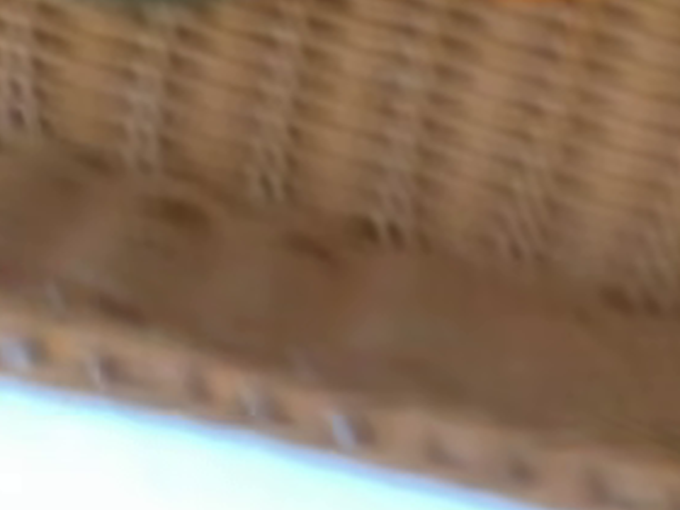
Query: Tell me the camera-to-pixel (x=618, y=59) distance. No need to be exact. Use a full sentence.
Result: Pixel (x=618, y=59) is at a depth of 268 mm.
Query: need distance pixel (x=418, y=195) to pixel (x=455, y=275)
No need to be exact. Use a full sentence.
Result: Measured point to point, pixel (x=418, y=195) and pixel (x=455, y=275) are 18 mm apart.
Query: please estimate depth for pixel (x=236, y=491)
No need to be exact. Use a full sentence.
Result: Pixel (x=236, y=491) is at a depth of 295 mm.
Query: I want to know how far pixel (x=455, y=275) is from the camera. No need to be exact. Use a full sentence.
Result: The distance from the camera to pixel (x=455, y=275) is 266 mm.
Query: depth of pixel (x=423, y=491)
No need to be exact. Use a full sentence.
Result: In this image, the depth of pixel (x=423, y=491) is roughly 291 mm.
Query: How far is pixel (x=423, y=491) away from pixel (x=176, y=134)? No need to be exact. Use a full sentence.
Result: The Euclidean distance from pixel (x=423, y=491) to pixel (x=176, y=134) measures 85 mm.
